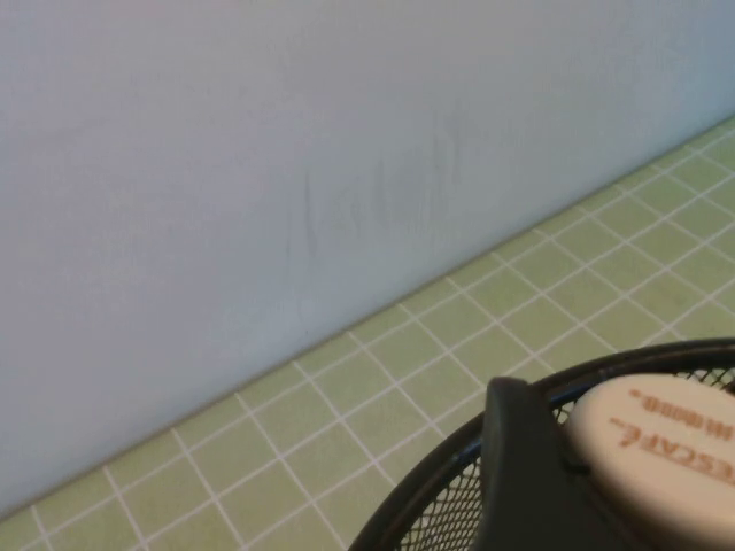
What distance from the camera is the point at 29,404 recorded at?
39.6 cm

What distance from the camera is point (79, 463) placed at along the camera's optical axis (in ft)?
1.49

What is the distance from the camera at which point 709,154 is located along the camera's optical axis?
0.65 meters

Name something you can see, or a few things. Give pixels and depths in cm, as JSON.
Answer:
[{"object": "white cap", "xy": [660, 471], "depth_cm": 9.3}]

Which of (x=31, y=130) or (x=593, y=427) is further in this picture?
(x=31, y=130)

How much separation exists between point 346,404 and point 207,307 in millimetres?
129

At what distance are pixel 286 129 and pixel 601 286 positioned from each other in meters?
0.30

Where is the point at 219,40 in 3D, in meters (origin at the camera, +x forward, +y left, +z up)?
(0.311, 0.064, 0.109)

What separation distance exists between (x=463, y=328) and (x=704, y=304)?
0.18 meters

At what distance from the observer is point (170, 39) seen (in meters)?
0.30

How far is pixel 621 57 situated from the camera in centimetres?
50.4

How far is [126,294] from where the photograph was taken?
38.1 cm

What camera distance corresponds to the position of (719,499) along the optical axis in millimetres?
89

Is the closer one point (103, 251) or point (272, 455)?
point (103, 251)

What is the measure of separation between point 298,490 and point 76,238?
216 mm

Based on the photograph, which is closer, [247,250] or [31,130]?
[31,130]

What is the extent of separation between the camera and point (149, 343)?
418 mm

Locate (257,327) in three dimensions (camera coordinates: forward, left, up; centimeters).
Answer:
(46.7, 7.1, -2.9)
